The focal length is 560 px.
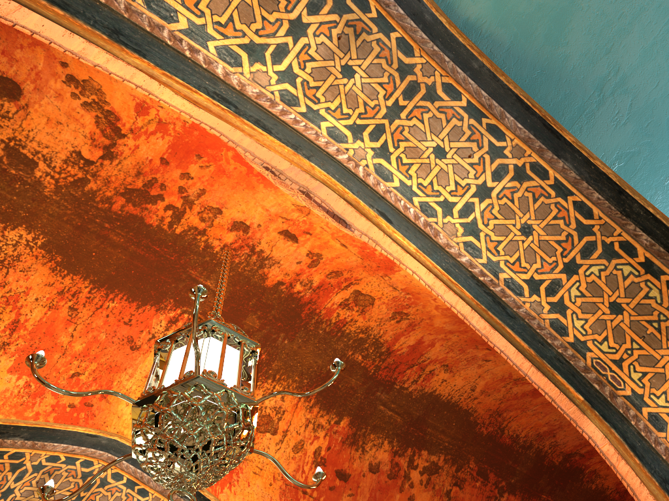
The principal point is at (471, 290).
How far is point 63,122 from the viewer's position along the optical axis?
11.1ft

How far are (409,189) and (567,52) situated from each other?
4.15ft

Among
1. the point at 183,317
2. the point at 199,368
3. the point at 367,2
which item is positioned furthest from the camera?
the point at 183,317

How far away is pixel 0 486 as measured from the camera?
3319mm

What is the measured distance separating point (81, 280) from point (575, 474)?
203 inches

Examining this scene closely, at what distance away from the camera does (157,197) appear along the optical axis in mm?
3758

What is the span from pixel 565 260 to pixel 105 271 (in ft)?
10.0

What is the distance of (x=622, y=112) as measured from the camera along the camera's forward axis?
12.0 feet

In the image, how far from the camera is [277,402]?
14.4 ft

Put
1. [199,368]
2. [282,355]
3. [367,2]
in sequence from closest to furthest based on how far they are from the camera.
[199,368] → [367,2] → [282,355]

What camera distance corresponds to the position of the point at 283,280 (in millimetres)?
4287

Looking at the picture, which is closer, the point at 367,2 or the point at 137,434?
the point at 137,434

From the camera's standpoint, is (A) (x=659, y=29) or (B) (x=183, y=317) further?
(B) (x=183, y=317)

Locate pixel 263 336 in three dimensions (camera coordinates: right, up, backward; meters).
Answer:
(-1.60, -0.36, -4.36)

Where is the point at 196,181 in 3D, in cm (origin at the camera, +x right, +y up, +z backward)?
(-182, 73, -370)

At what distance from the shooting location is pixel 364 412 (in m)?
4.87

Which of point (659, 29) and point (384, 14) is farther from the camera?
point (659, 29)

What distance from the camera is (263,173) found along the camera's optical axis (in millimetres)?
3277

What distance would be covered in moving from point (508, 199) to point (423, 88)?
0.80m

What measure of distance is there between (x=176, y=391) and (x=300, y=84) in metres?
1.62

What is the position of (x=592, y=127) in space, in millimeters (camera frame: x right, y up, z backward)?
(790, 1067, -3642)

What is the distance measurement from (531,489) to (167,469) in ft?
15.3

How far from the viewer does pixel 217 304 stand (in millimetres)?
3166
